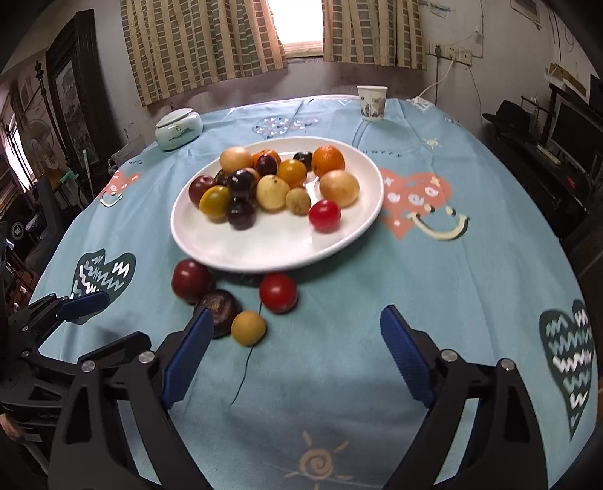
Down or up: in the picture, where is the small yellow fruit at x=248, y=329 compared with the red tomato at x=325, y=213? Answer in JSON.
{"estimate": "down"}
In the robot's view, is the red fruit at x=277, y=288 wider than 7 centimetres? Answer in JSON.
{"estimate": false}
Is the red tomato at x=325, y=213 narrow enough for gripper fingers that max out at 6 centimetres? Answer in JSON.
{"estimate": true}
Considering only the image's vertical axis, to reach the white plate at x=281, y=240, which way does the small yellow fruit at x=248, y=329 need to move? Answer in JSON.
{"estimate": "up"}
